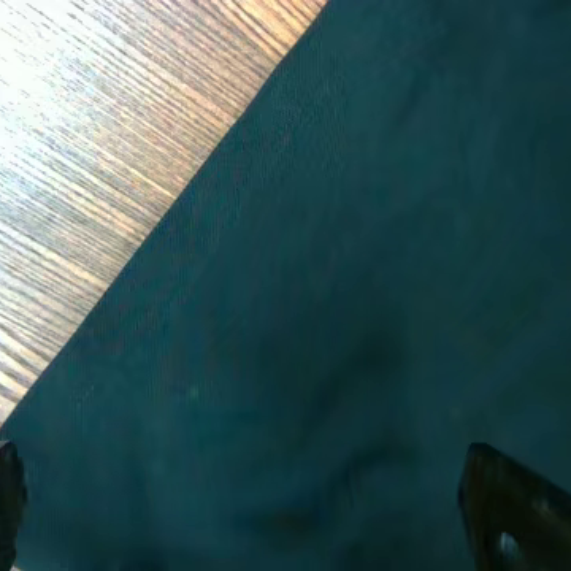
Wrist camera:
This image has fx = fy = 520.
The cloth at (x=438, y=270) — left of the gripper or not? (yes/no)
No
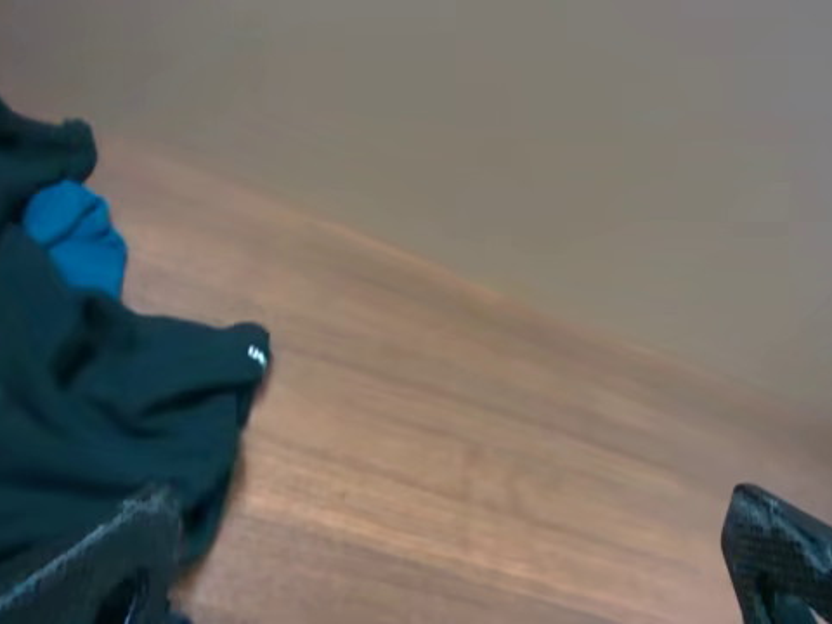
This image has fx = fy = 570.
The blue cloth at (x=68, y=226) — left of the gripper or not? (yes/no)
Yes
